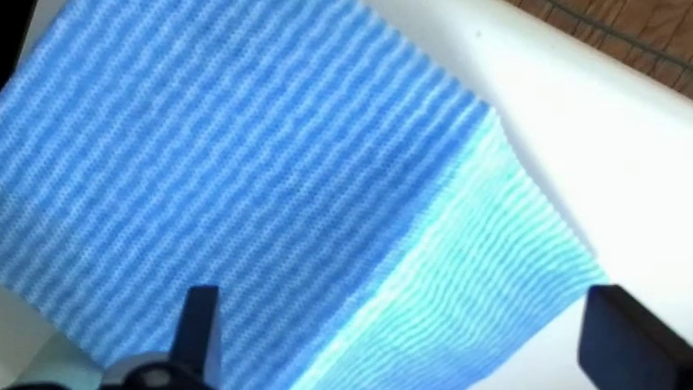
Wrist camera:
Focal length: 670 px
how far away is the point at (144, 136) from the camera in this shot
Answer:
Its depth is about 0.227 m.
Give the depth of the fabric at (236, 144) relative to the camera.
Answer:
It's roughly 0.232 m from the lens.
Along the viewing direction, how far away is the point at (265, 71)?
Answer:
Maybe 0.228 m.
